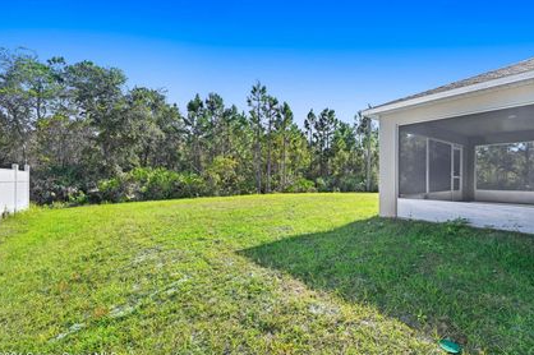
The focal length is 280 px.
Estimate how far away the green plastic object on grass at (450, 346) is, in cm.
205.3
